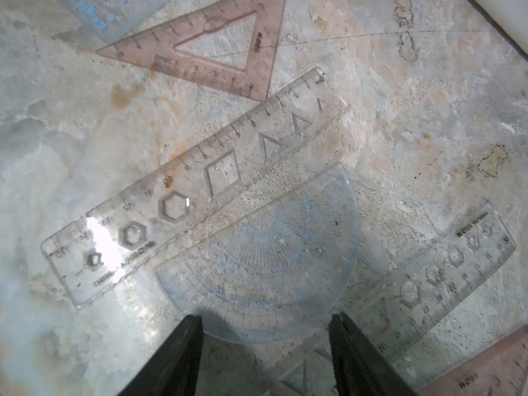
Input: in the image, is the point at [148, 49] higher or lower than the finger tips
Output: Higher
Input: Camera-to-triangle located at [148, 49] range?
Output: About 11.8 centimeters
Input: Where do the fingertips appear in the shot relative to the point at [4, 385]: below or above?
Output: Above
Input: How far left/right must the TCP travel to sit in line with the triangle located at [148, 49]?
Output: Left 6.1 centimeters
